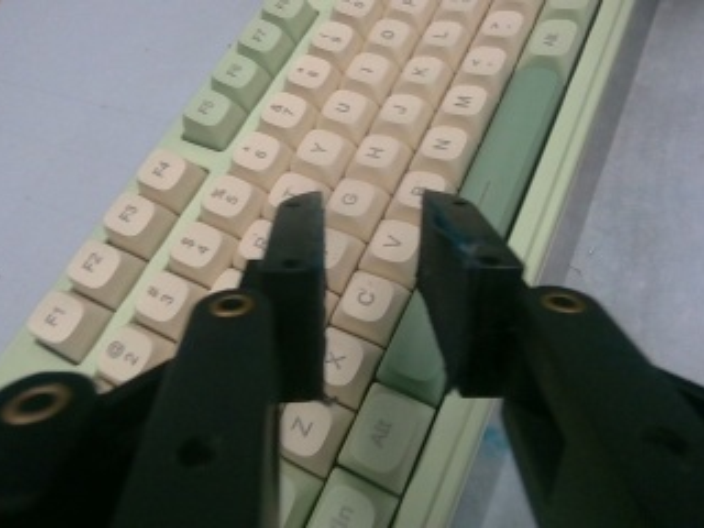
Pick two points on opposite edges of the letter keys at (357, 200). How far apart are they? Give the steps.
Physical span ≈ 1.6 cm
Opposite edges: (346, 229), (366, 182)
Span in pixels = sqrt((366 - 346)^2 + (229 - 182)^2) = 51 px
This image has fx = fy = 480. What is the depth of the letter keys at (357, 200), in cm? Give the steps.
Depth = focal length * physical span / span in pixels = 480 * 1.6 / 51 = 15.1 cm
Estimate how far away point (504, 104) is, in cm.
15.7
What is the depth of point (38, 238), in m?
0.213
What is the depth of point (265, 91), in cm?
18.0
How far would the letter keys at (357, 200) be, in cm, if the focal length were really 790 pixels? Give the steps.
Depth = focal length * physical span / span in pixels = 790 * 1.6 / 51 = 24.8 cm
